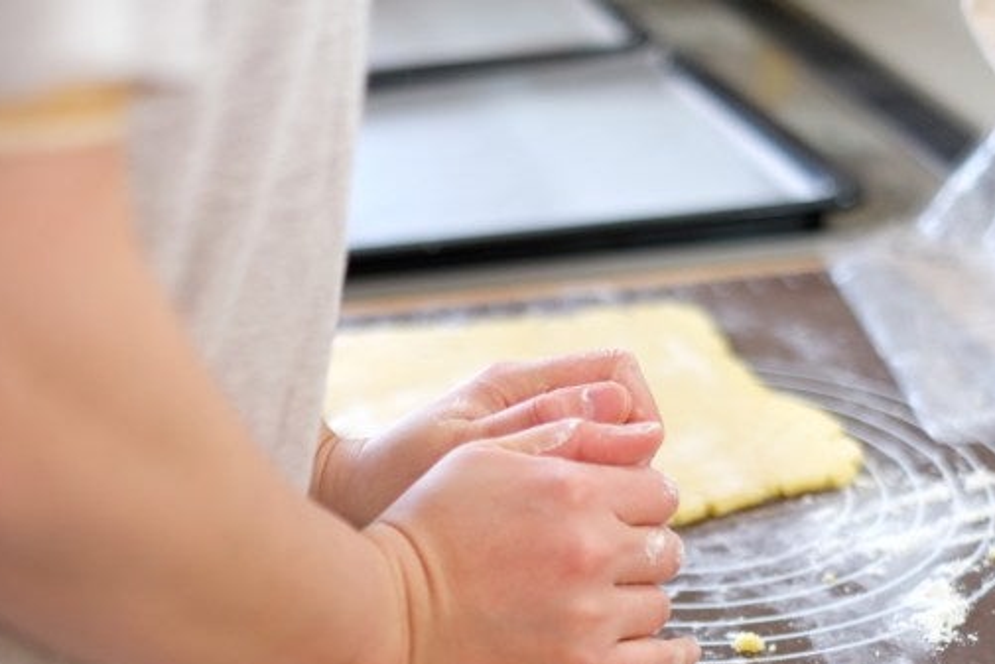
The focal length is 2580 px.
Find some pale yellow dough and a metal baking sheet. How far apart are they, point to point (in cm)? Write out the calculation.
Pale yellow dough: at (676, 367), depth: about 147.0 cm
Metal baking sheet: at (570, 164), depth: about 183.0 cm
Difference in the image plane: about 15.8 cm
Depth difference = 183.0 - 147.0 = 36.0 cm
Distance = sqrt(difference in the image plane^2 + depth difference^2) = sqrt(15.8^2 + 36.0^2) = 39.3 cm
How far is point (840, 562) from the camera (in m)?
1.270
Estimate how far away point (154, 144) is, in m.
0.970
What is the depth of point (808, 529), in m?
1.302
